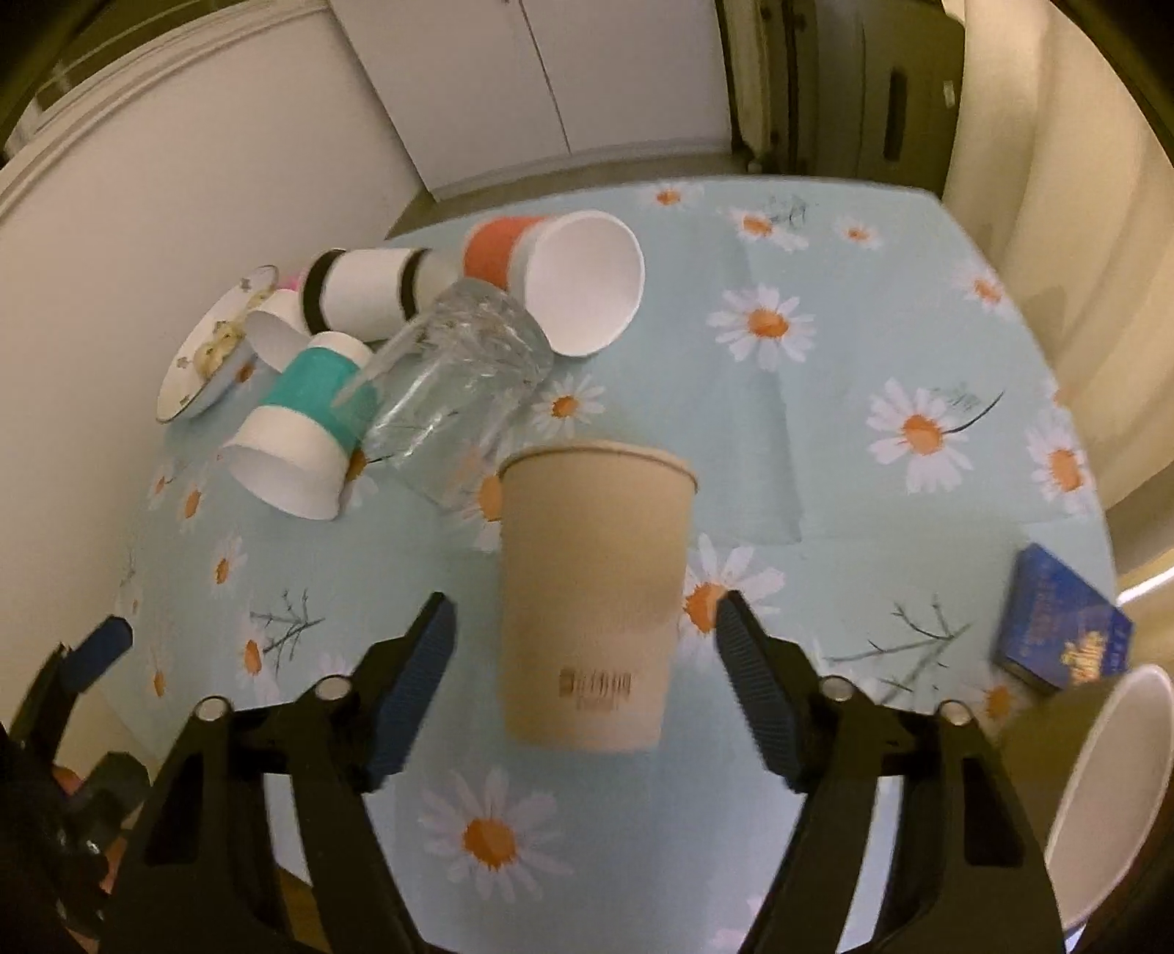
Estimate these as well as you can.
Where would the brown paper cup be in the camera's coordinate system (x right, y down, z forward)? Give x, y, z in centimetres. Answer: [0.4, 2.9, 11.6]
